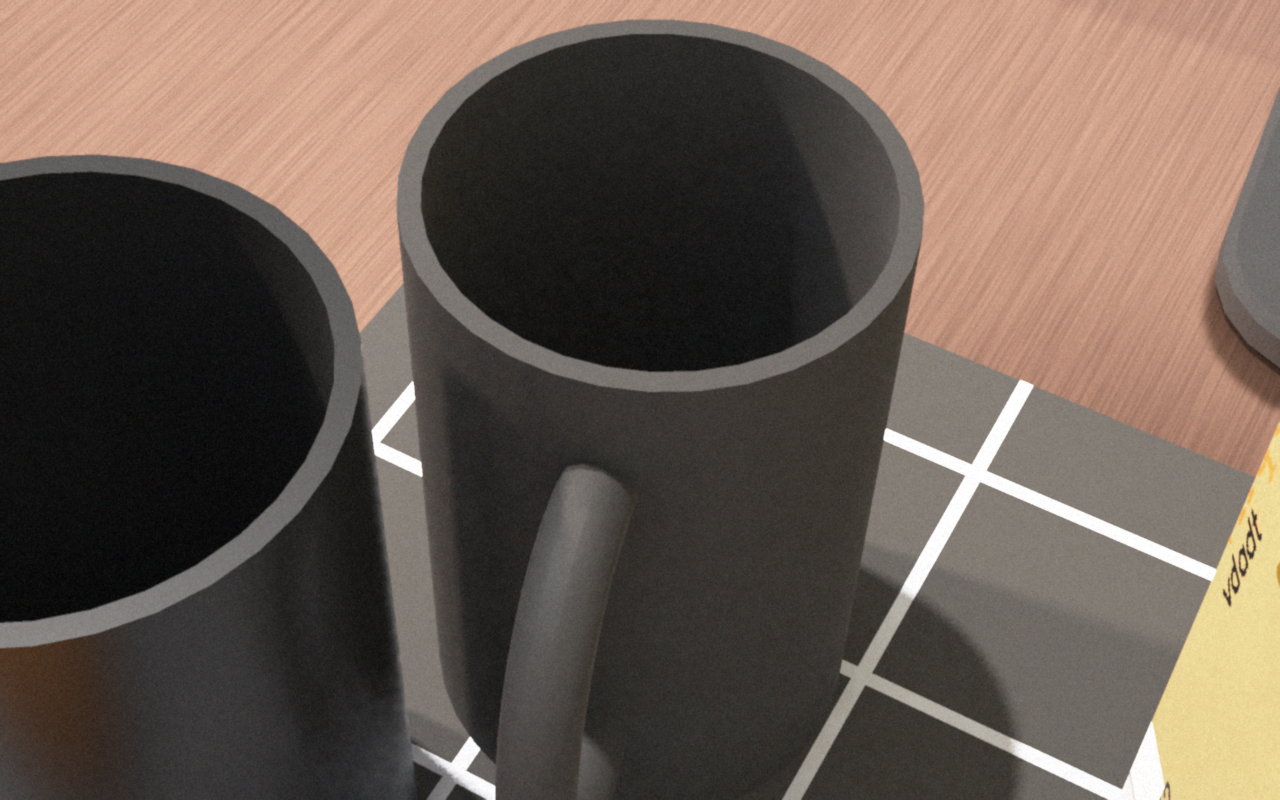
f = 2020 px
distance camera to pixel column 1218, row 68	426 millimetres
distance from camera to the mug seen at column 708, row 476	245 millimetres
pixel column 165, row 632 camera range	206 millimetres
